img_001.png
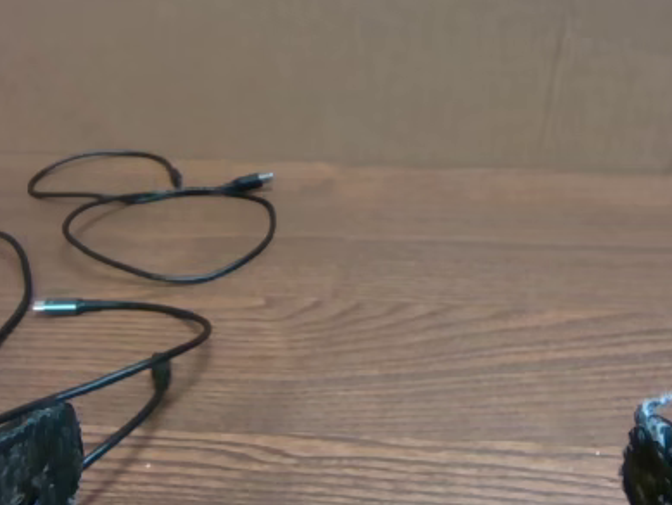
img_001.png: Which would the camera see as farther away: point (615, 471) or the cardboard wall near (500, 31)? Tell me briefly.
Probably the cardboard wall near (500, 31).
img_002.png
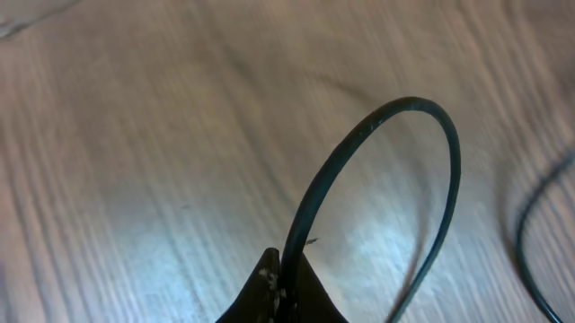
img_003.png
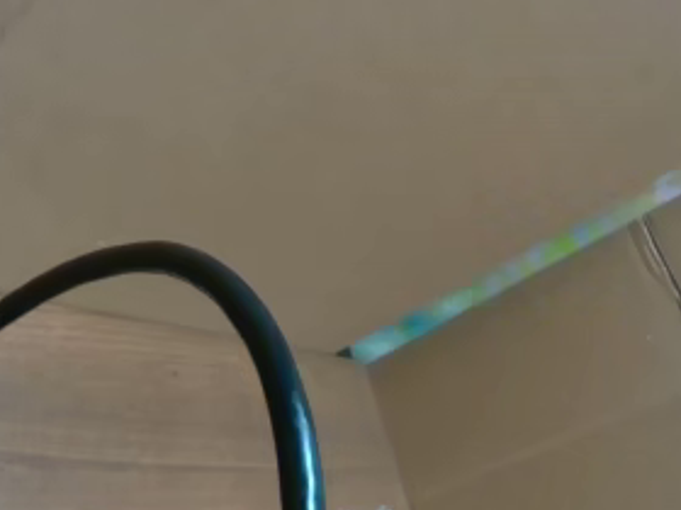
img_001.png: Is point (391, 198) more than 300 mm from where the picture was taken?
Yes
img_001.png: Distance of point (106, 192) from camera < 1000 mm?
Yes
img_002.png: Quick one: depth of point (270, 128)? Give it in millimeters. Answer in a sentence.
The camera is 183 mm from point (270, 128).
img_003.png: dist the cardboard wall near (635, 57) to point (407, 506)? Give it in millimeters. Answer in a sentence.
I get 669 mm.
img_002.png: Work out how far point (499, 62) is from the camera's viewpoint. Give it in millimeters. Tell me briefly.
Roughly 173 mm.
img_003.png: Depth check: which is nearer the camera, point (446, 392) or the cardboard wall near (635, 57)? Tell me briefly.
Closer: the cardboard wall near (635, 57)
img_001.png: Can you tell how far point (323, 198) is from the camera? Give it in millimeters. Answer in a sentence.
Point (323, 198) sits about 547 mm away.
